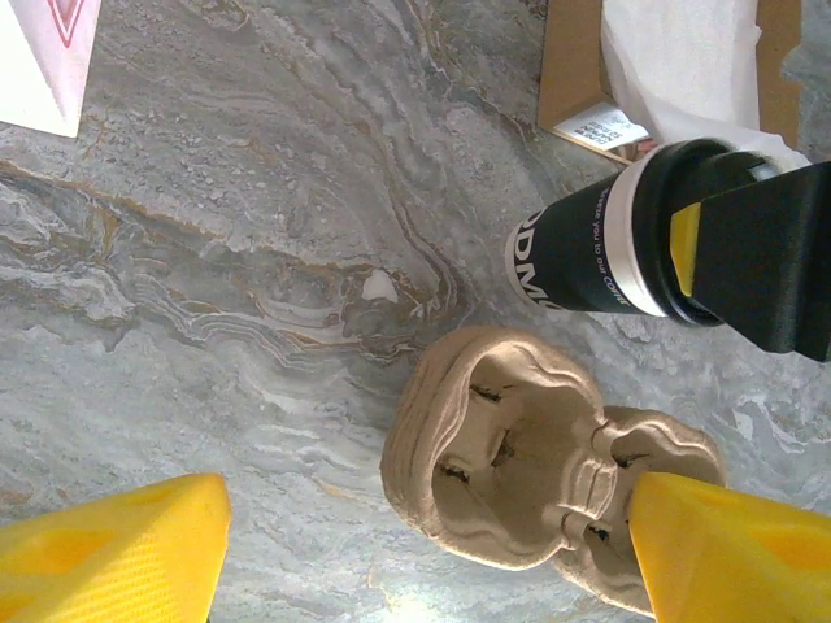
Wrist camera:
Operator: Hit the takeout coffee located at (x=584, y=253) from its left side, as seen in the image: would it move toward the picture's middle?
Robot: no
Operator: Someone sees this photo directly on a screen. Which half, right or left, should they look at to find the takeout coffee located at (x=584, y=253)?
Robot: right
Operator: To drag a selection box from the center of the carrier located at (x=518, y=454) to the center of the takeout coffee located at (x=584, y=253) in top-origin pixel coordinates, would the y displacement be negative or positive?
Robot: negative
